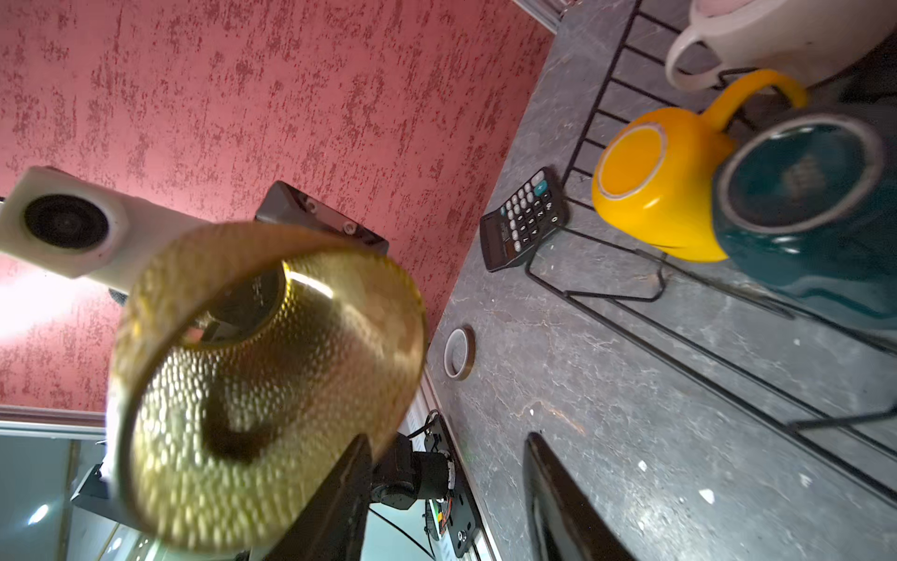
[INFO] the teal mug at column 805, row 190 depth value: 12.5 centimeters.
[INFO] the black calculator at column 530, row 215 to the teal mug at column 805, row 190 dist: 35.9 centimeters.
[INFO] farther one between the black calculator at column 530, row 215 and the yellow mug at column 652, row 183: The black calculator.
